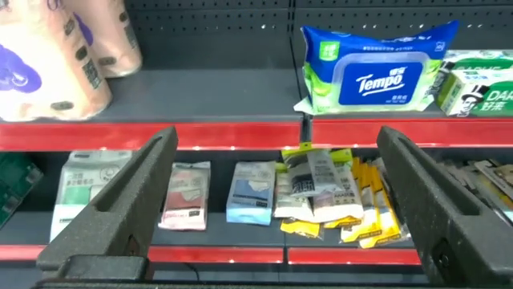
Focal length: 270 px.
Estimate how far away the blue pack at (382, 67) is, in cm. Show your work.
True size ≈ 16.7 cm
Endpoints: (303, 70), (439, 65)
Size in the image = √((439 - 303)² + (70 - 65)²) = 136 px
Distance from the camera = focal length · true size / size in the image = 270 · 16.7 / 136 = 33.2 cm
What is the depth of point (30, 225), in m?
0.73
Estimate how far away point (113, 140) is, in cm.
37.3
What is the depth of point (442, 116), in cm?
36.5
